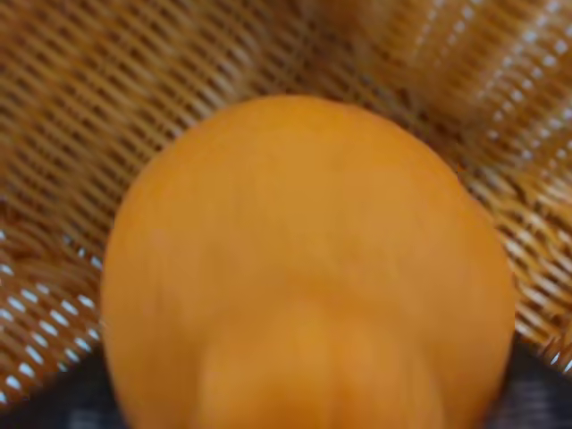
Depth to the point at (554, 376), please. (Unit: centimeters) Maybe 10.2 centimeters.
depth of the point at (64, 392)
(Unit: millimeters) Its depth is about 99 millimeters.
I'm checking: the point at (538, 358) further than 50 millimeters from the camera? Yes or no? Yes
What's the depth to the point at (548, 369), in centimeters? 10.4 centimeters, roughly.
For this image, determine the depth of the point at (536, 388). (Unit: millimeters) Roughly 107 millimeters.
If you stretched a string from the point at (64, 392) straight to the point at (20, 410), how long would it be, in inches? ~0.6 inches
